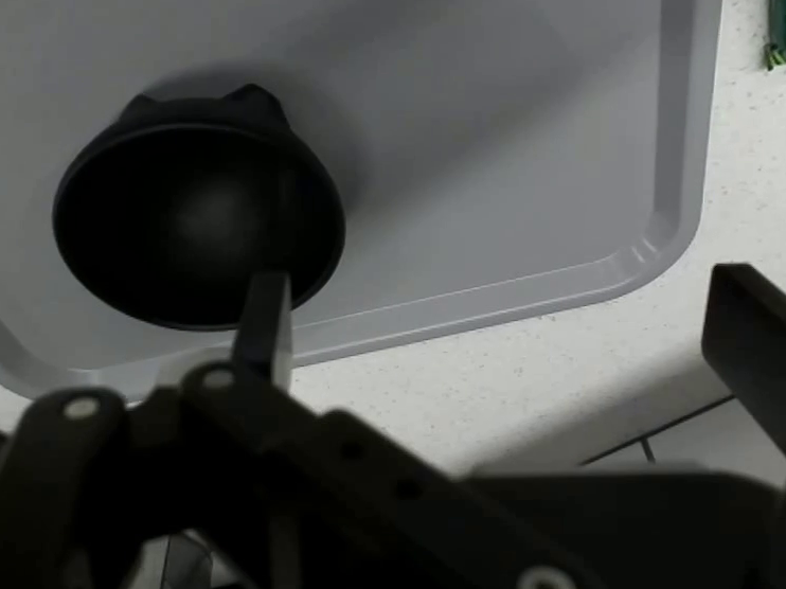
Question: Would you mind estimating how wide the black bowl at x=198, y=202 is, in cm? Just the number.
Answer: 11.8

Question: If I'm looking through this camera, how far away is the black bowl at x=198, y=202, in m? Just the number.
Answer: 0.345

